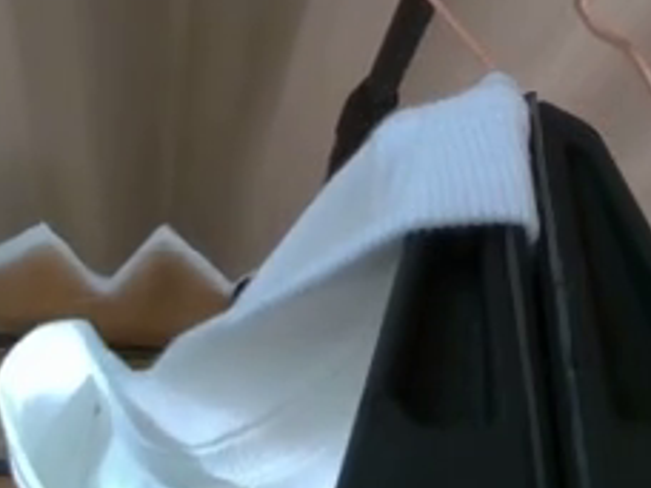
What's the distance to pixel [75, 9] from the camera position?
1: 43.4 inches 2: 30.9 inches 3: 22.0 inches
2

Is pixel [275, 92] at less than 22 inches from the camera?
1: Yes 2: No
2

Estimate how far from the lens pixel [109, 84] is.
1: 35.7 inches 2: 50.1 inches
1

